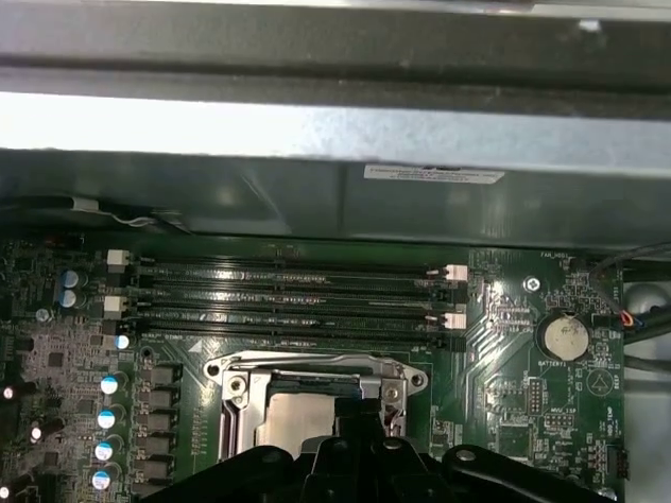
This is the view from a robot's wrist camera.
Looking through the camera, pixel (303, 85) is about 5.0 centimeters away.
Looking through the camera, the cpu at (287, 415) is about 18.4 centimeters away.
Looking at the round coin battery at (564, 335) and pixel (35, 212), the camera sits closer to pixel (35, 212).
Pixel (542, 405) appears at a camera distance of 19.2 centimeters.
